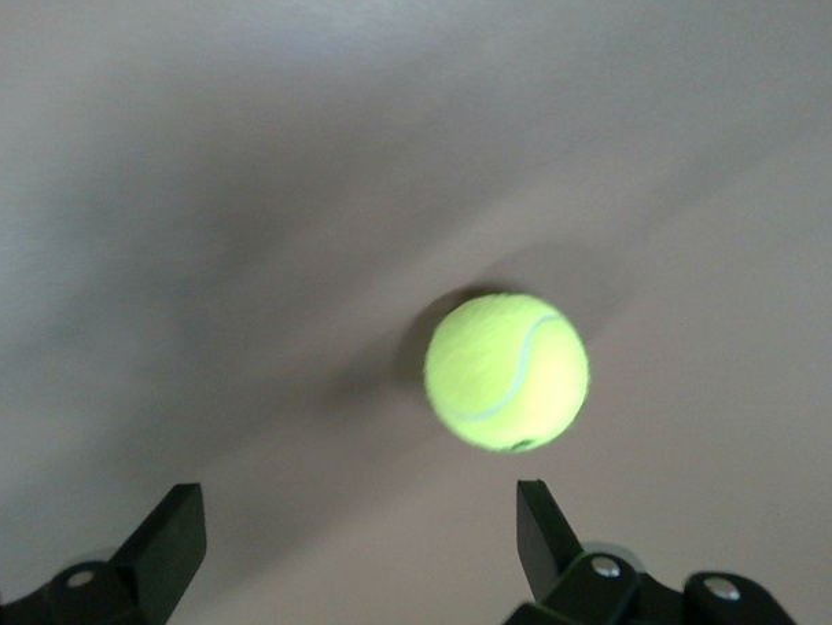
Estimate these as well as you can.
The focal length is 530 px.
- shift to point the jaws at the yellow-green tennis ball at 507,360: Right 5.4 cm, then up 3.0 cm.
- fingertips to the yellow-green tennis ball at 507,360 along approach axis: 4.5 cm.
